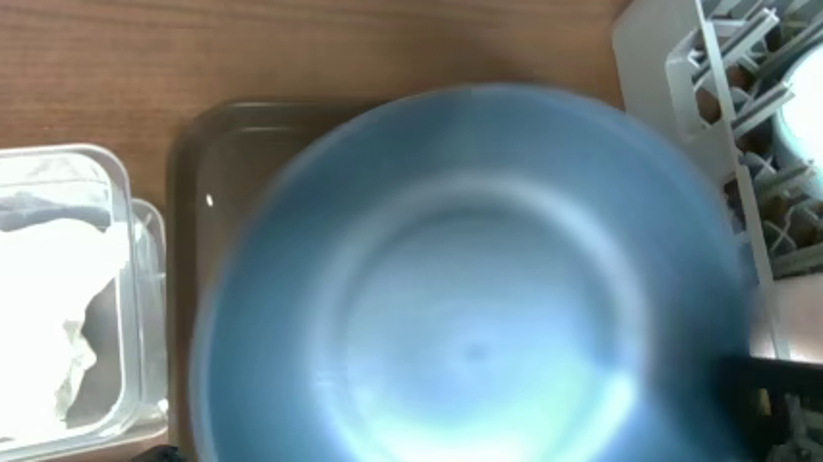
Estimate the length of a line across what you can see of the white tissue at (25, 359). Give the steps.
True size ~ 10.7 cm
Endpoints: (20, 437), (36, 227)
Size in the image = sqrt((36 - 20)**2 + (437 - 227)**2) = 211 px
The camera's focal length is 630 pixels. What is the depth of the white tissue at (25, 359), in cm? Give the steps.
Depth = focal length * true size / size in the image = 630 * 10.7 / 211 = 31.9 cm
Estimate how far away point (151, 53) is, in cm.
40.4
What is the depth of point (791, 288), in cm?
38.6
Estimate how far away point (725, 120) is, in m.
0.369
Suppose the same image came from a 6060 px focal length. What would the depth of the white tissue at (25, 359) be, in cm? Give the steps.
Depth = focal length * true size / size in the image = 6060 * 10.7 / 211 = 307.3 cm
